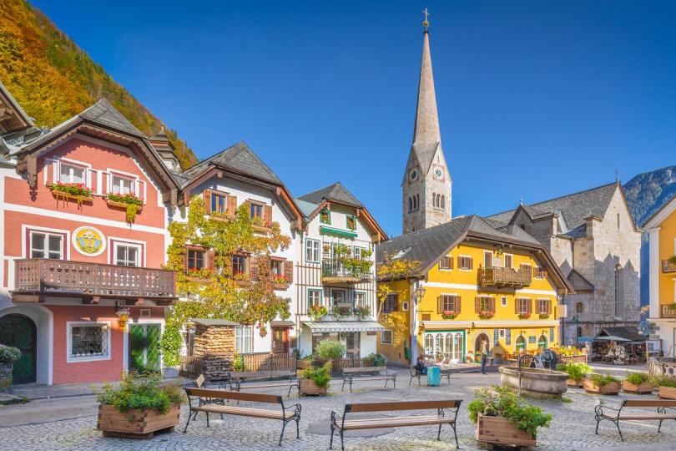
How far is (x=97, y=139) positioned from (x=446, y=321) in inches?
867

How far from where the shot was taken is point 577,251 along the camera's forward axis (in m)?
48.2

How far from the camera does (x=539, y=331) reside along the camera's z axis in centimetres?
3670

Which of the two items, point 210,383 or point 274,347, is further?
point 274,347

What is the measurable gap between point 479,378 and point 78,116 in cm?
2097

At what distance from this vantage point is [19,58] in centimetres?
3816

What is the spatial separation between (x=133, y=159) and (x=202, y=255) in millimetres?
5257

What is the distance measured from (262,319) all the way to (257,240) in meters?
4.05

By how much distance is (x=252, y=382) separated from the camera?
20230 millimetres

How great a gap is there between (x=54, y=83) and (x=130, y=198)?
2528cm

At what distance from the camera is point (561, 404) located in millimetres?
15217

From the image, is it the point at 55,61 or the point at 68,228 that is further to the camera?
the point at 55,61

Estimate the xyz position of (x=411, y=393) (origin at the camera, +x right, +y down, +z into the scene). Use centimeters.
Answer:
(267, 614, 1749)

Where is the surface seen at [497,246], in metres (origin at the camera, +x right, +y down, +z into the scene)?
(11.62, 1.55, 34.84)

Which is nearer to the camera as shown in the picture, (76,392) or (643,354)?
(76,392)

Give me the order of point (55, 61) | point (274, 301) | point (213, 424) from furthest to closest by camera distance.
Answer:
point (55, 61)
point (274, 301)
point (213, 424)

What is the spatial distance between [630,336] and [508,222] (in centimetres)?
1860

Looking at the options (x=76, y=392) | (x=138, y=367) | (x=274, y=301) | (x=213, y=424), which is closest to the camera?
(x=213, y=424)

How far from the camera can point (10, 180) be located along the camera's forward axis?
732 inches

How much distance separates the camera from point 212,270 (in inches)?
925

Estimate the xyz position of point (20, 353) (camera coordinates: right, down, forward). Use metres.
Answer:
(-10.99, 4.45, 17.30)

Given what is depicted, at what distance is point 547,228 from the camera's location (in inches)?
1889

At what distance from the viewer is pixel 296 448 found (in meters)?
9.56
